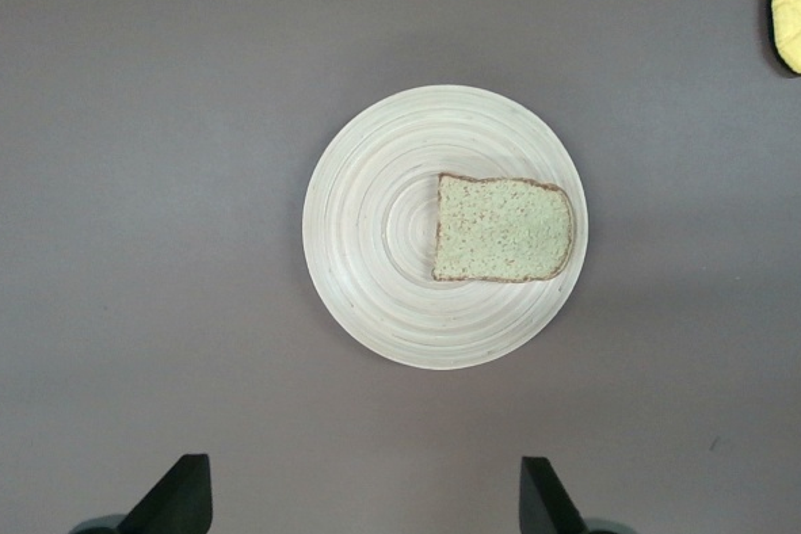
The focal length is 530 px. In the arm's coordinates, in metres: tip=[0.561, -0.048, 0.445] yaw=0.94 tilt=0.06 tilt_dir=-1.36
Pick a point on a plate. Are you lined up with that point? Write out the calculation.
Plate: at (369, 228)
Going straight down, the gripper lands at: (405, 292)
Gap right in the picture ≈ -0.039 m
Gap up in the picture ≈ 0.074 m
Picture right, in the arm's axes = (cos(yaw), sin(yaw)) = (cos(0.94), sin(0.94)) = (0.590, 0.808)
Picture up, in the arm's axes = (-sin(yaw), cos(yaw)) = (-0.808, 0.590)
Move = gap right × picture right + gap up × picture up = -0.039 × (0.590, 0.808) + 0.074 × (-0.808, 0.590) = (-0.083, 0.012) m
Target = tip + move = (0.561, -0.048) + (-0.083, 0.012) = (0.478, -0.036) m
Length of the move = √((-0.083)² + 0.012²) = 0.084 m
Lined up (within 0.02 m)? 0.084 ≥ 0.02, so no
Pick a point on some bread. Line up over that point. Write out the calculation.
Bread: at (504, 229)
Going straight down, the gripper lands at: (405, 292)
Gap right in the picture ≈ 0.107 m
Gap up in the picture ≈ 0.070 m
Picture right, in the arm's axes = (cos(yaw), sin(yaw)) = (cos(0.94), sin(0.94)) = (0.590, 0.808)
Picture up, in the arm's axes = (-sin(yaw), cos(yaw)) = (-0.808, 0.590)
Move = gap right × picture right + gap up × picture up = 0.107 × (0.590, 0.808) + 0.070 × (-0.808, 0.590) = (0.007, 0.128) m
Target = tip + move = (0.561, -0.048) + (0.007, 0.128) = (0.568, 0.080) m
Length of the move = √(0.007² + 0.128²) = 0.128 m
Lined up before the move (within 0.02 m)? 0.128 ≥ 0.02, so no
